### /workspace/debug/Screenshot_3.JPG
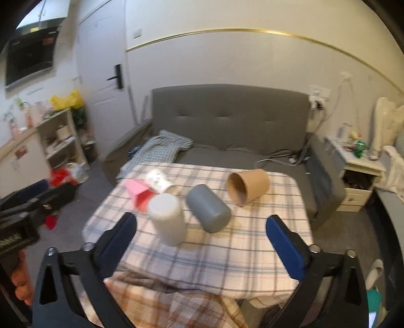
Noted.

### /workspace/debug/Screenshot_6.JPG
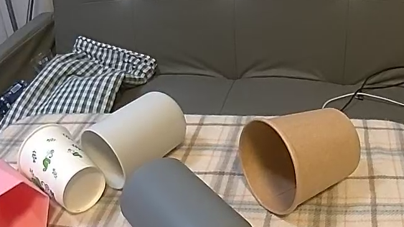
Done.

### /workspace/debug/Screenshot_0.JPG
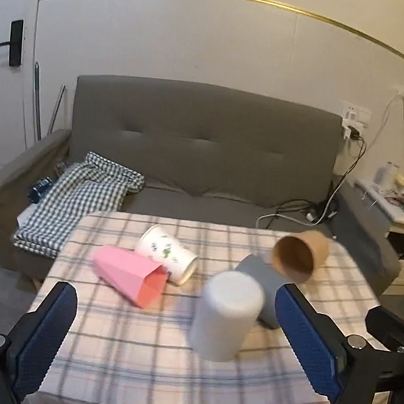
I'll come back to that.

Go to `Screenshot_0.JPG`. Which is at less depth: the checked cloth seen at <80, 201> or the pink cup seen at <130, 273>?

The pink cup

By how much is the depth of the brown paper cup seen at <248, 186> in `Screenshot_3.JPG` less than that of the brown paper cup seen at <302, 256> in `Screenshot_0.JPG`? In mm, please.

136 mm

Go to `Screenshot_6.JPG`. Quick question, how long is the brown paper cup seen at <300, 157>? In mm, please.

About 117 mm

